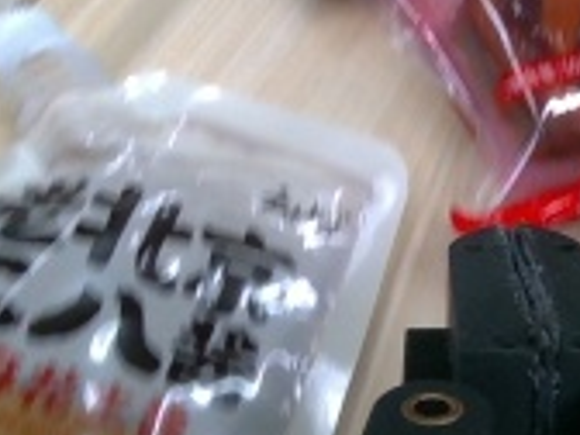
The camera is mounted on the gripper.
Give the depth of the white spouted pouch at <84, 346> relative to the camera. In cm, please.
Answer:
13.9
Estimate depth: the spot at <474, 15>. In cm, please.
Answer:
18.3
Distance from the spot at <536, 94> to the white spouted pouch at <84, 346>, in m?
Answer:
0.108
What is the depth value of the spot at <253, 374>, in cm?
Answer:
14.2
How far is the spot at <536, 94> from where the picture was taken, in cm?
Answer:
16.7
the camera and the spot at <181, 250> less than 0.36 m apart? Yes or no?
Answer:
Yes.
